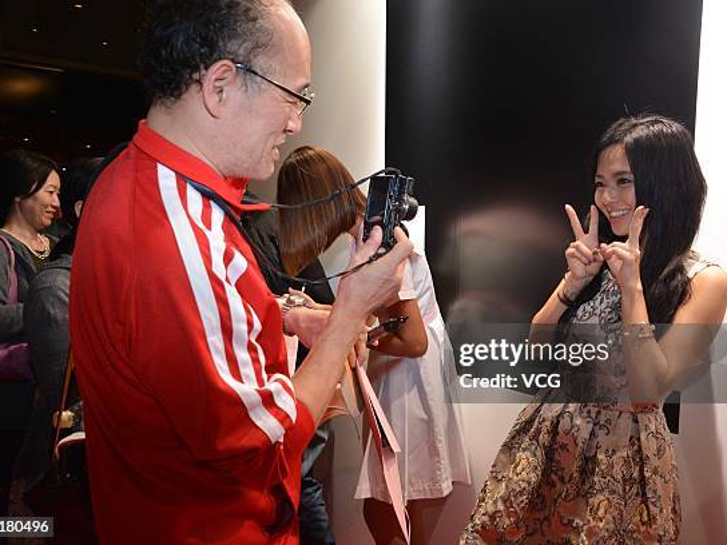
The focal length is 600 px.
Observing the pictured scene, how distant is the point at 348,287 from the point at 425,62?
1067mm

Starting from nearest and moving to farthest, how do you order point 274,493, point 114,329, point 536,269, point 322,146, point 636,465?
1. point 114,329
2. point 274,493
3. point 636,465
4. point 536,269
5. point 322,146

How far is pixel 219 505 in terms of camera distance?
953mm

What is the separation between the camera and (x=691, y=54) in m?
1.42

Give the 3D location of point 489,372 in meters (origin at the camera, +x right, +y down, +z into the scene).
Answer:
(0.38, 0.30, 1.80)

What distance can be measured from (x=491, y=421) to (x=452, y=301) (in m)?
0.40

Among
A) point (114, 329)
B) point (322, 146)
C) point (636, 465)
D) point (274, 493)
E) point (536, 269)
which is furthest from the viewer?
point (322, 146)

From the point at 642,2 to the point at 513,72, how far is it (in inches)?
13.9

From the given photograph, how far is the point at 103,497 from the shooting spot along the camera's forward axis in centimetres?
103

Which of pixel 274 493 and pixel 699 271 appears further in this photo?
pixel 699 271

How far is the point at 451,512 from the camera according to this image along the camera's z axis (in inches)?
88.5

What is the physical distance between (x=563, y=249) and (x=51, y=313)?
152cm

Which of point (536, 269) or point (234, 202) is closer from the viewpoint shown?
point (234, 202)

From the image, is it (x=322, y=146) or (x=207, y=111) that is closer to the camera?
(x=207, y=111)

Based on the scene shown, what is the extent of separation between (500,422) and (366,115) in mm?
1196

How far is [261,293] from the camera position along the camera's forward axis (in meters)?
0.90

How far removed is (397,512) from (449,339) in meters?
0.62

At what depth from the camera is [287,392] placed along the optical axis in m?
0.91

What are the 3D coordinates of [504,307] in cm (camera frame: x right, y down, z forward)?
(42, 11, 179)

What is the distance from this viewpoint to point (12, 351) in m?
2.20

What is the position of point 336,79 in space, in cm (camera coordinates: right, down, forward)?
(-11, -76, 235)

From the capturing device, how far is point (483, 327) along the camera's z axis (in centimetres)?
184

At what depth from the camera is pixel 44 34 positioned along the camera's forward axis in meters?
2.80
